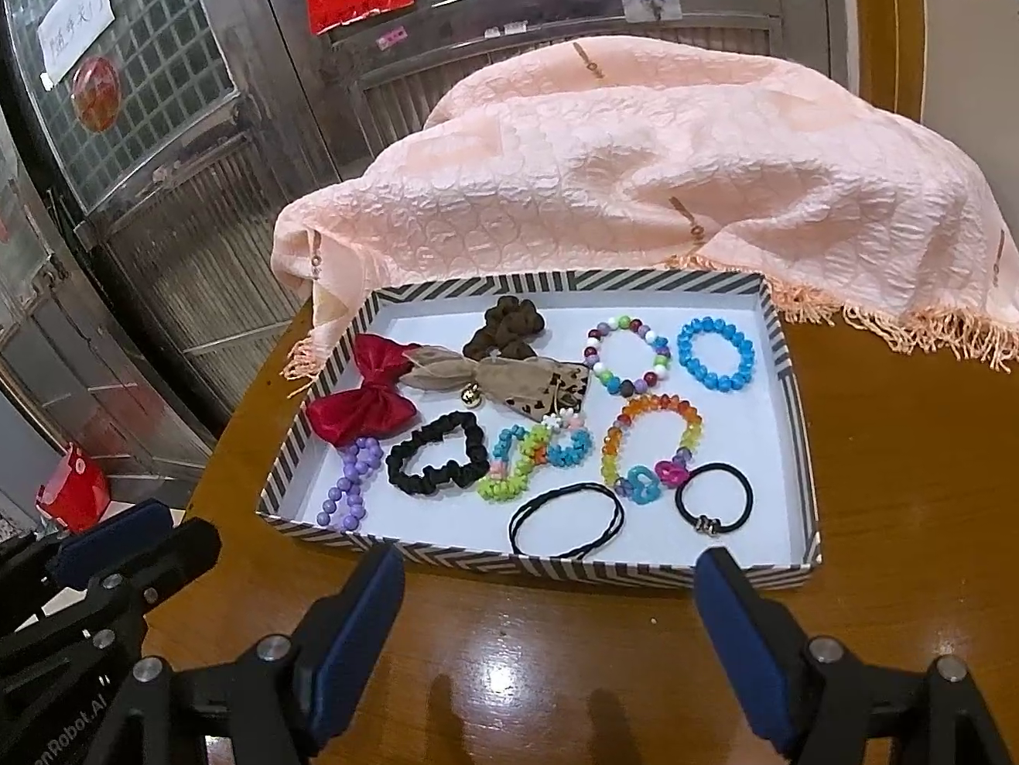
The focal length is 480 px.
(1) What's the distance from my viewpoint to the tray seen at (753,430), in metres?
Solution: 0.277 metres
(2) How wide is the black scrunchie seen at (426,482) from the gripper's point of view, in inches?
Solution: 2.7 inches
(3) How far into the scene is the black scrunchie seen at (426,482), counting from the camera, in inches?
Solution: 11.3 inches
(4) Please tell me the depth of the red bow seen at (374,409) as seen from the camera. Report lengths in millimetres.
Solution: 326 millimetres
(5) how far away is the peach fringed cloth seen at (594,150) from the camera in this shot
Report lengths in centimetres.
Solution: 36.2 centimetres
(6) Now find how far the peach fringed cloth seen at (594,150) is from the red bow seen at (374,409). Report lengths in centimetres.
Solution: 28.4 centimetres
